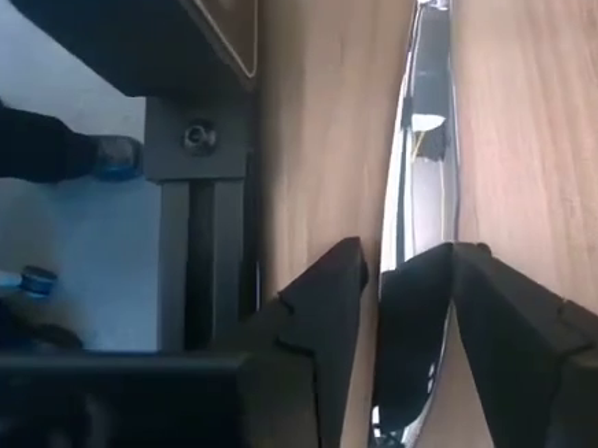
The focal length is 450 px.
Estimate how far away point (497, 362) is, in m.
0.080
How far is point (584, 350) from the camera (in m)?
0.060
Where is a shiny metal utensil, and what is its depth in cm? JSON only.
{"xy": [421, 210], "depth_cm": 10.1}
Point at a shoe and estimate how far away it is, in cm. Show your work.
Pixel: (120, 148)
Opposite edges: (116, 182), (118, 136)
Size in the image = √((118 - 116)² + (182 - 136)²) = 46 px
True size ≈ 1.1 cm
Depth = focal length × true size / size in the image = 450 × 1.1 / 46 = 10.8 cm
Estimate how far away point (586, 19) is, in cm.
10.9
